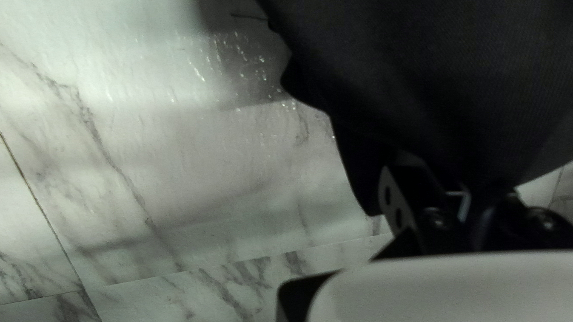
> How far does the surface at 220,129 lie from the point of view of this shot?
0.228 m
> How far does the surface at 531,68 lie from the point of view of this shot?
0.125 m
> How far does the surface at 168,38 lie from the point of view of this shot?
0.195 m
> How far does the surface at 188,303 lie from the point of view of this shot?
0.303 m
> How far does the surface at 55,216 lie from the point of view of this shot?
0.240 m
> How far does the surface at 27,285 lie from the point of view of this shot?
0.265 m
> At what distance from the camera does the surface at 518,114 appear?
0.130 m
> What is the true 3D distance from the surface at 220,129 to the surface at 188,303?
0.141 m
